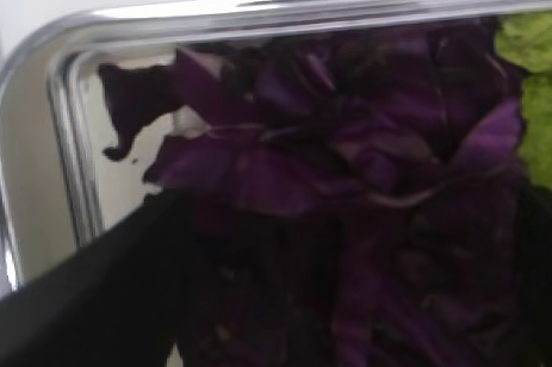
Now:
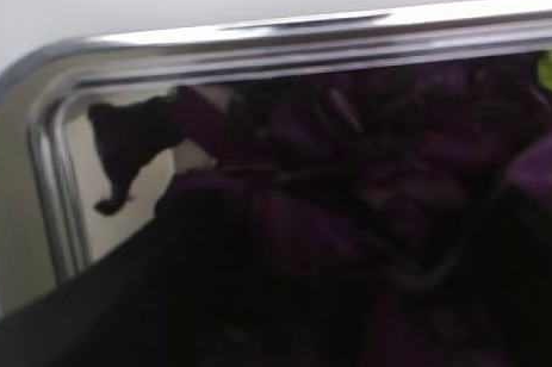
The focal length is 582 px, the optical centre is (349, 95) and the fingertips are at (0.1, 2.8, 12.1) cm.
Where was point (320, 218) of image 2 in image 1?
[299, 169]
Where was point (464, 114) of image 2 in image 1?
[427, 78]
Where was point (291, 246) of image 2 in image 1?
[274, 195]
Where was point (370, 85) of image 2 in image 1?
[343, 51]
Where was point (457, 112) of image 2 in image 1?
[421, 77]
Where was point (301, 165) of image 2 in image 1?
[283, 123]
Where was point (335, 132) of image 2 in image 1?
[313, 93]
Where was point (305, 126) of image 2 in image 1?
[287, 89]
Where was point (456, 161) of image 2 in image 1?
[421, 120]
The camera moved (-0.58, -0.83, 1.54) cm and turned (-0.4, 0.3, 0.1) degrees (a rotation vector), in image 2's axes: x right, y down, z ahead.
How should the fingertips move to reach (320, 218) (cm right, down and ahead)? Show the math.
In image 1: (299, 169)
Lens distortion: small
With the camera's turn undone = (299, 169) rotated by (0.4, -0.3, -0.1) degrees = (296, 165)
Shift in y = 165 - 218 = -53 px
Pixels from centre = 165 - 95 = 70 px
Depth = (focal length * move down - pixels from centre * move ahead) / shift = (582 * (-0.83) - 70 * 1.54) / (-53) = (-483.06 - 107.8) / (-53) = -590.86 / (-53) = 11.1 cm
Right of the camera = (x - centre x) * depth / focal length = (320 - 349) * 11.1 / 582 = -0.6 cm
Down from the camera = (y - centre y) * depth / focal length = (218 - 95) * 11.1 / 582 = 2.3 cm
Offset = (right, down, depth) - fingertips = (-0.6, 2.3, 11.1) - (0.1, 2.8, 12.1) = (-0.7, -0.5, -1.0) cm
Between the fingers? yes
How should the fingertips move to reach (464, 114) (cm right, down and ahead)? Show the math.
In image 1: (427, 78)
Lens distortion: small
With the camera's turn undone = (427, 78) rotated by (0.4, -0.3, -0.1) degrees = (424, 74)
Shift in x = 424 - 464 = -40 px
Pixels from centre = 424 - 349 = 75 px
Depth = (focal length * move right - pixels from centre * move ahead) / shift = (582 * (-0.58) - 75 * 1.54) / (-40) = (-337.56 - 115.5) / (-40) = -453.06 / (-40) = 11.3 cm
Right of the camera = (x - centre x) * depth / focal length = (464 - 349) * 11.3 / 582 = 2.2 cm
Down from the camera = (y - centre y) * depth / focal length = (114 - 95) * 11.3 / 582 = 0.4 cm
Offset = (right, down, depth) - fingertips = (2.2, 0.4, 11.3) - (0.1, 2.8, 12.1) = (2.1, -2.4, -0.8) cm
Between the fingers? no
